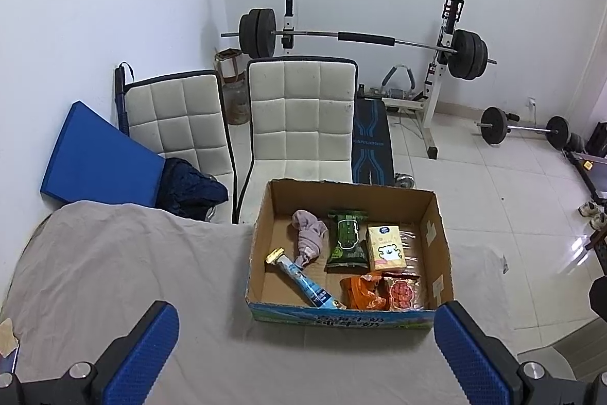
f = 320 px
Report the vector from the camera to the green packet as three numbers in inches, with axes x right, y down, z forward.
[3.2, 3.1, 23.1]
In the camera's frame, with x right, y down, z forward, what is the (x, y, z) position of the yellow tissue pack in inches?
[5.8, 3.3, 22.2]
